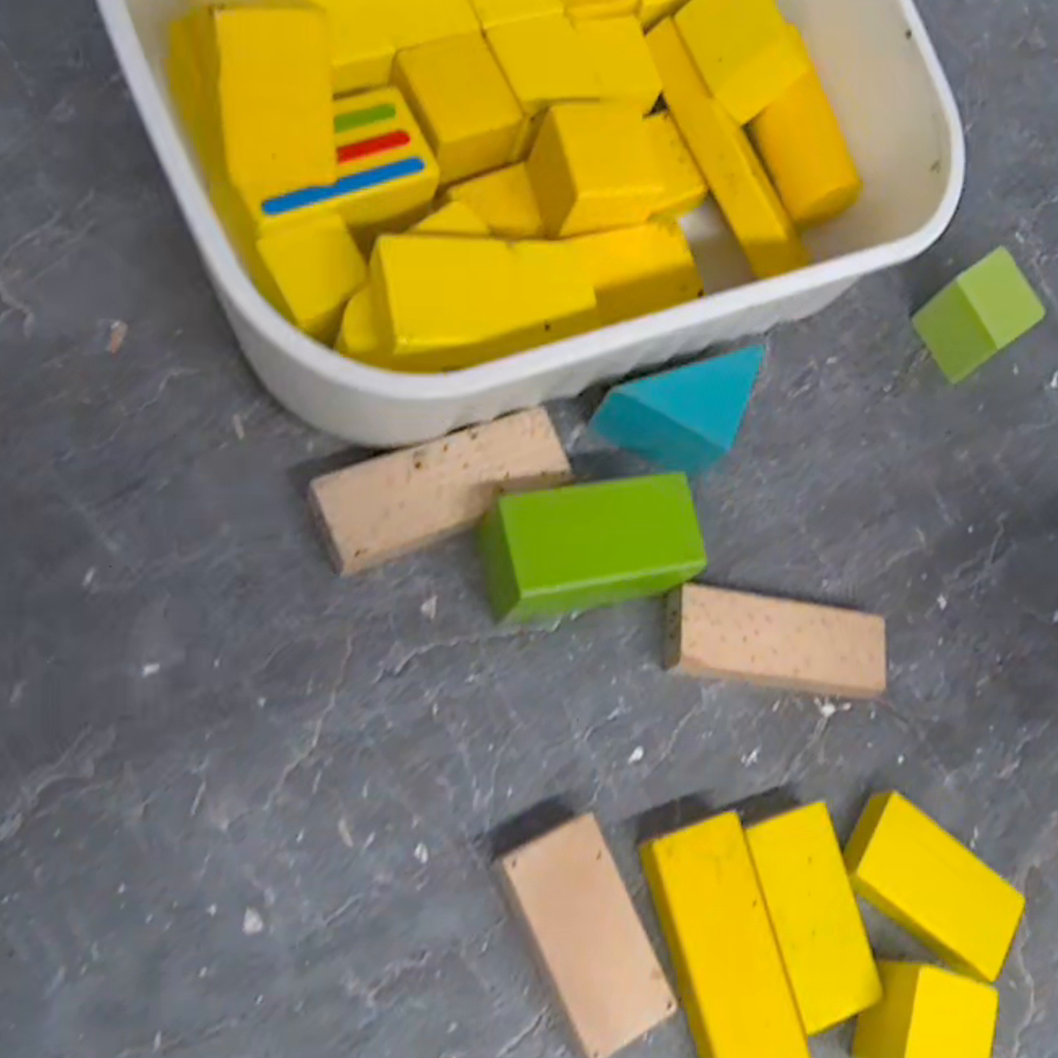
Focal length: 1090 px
1. Scanning the picture right to left like Arabic text, which would you reach first, the yellow brick located at (928,1031) or the yellow block located at (732,984)?
the yellow brick
2. If you cut the photo vertically between the green block located at (592,543) and the yellow brick located at (928,1031), would the yellow brick located at (928,1031) be on the right-hand piece?
yes
